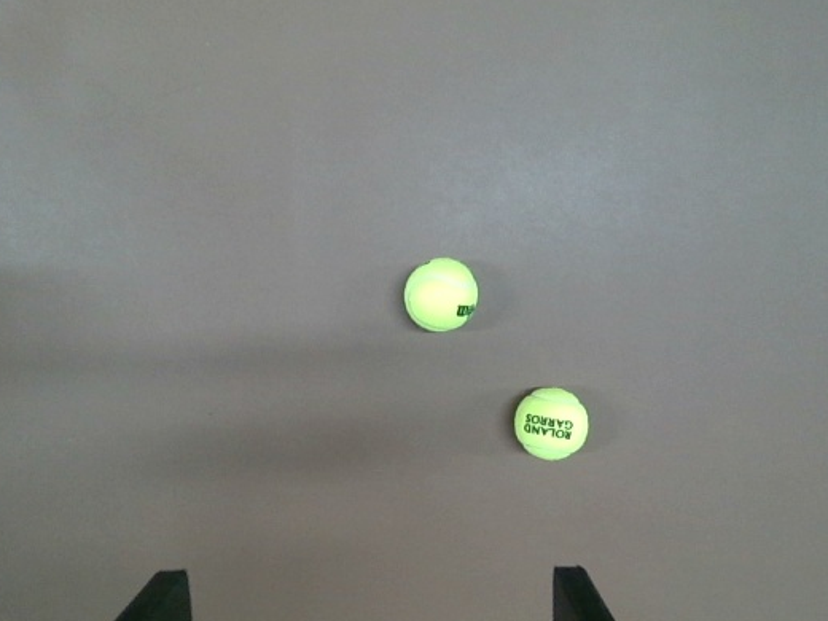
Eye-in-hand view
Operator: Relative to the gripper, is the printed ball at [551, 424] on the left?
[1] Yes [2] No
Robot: 2
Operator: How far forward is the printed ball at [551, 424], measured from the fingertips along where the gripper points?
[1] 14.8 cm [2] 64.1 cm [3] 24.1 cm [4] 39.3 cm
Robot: 4
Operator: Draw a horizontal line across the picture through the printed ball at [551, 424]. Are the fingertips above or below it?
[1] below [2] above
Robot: 1
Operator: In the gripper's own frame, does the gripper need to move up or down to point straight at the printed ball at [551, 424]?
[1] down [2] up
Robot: 1
